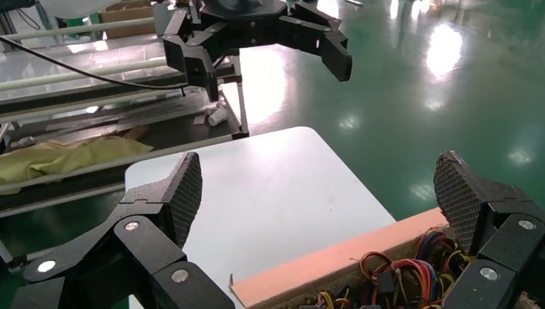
(1) Report the depth value at the surface at (x=502, y=282). (Unit: centimetres)
Solution: The range from the camera to the surface at (x=502, y=282) is 7.6 centimeters.
(2) Is the surface at (x=521, y=255) located more distant from the camera compared to the surface at (x=457, y=210)?
Solution: No.
(3) Camera distance of the surface at (x=469, y=279)? (Unit: centimetres)
Solution: Measured from the camera, the surface at (x=469, y=279) is 7.7 centimeters away.
(4) the surface at (x=97, y=287) vs the surface at (x=423, y=301), which is further away
Solution: Given the surface at (x=97, y=287) and the surface at (x=423, y=301), the farther one from the lens is the surface at (x=423, y=301).
(5) the depth at the surface at (x=488, y=279)? (Unit: centimetres)
Solution: The camera depth at the surface at (x=488, y=279) is 7.7 centimeters.
